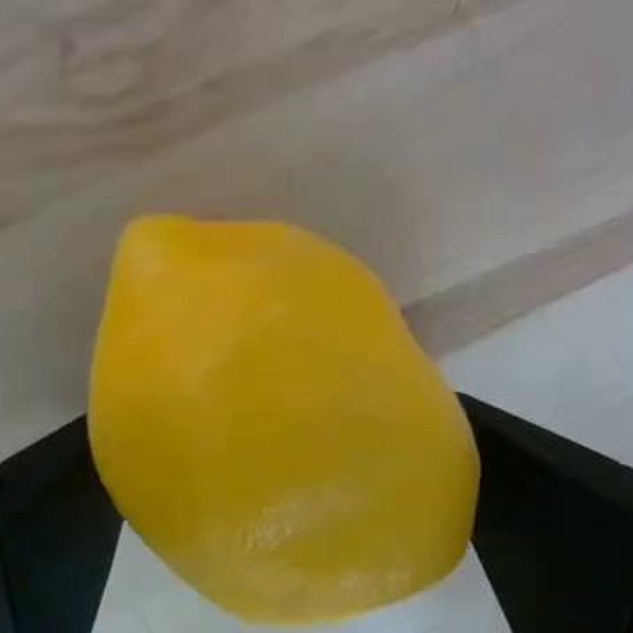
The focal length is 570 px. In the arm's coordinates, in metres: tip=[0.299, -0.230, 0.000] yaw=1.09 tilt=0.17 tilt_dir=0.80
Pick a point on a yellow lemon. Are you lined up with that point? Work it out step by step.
Yellow lemon: pixel (283, 436)
Spot straight below the gripper: (284, 421)
Gap right in the image ≈ -0.009 m
Gap up in the image ≈ 0.018 m, ignoring height (the point only appears below the landing spot because of the viewpoint)
Image right, in the arm's axes = (cos(yaw), sin(yaw)) = (cos(1.09), sin(1.09)) = (0.462, 0.887)
Image up, in the arm's axes = (-sin(yaw), cos(yaw)) = (-0.887, 0.462)
Move = gap right × image right + gap up × image up = -0.009 × (0.462, 0.887) + 0.018 × (-0.887, 0.462) = (-0.020, 0.000) m
New position = tip + move = (0.299, -0.230) + (-0.020, 0.000) = (0.279, -0.230) m
Distance to move = √((-0.020)² + 0.000²) = 0.02000 m
Lined up (within 0.02 m)? 0.02000 ≥ 0.02, so no
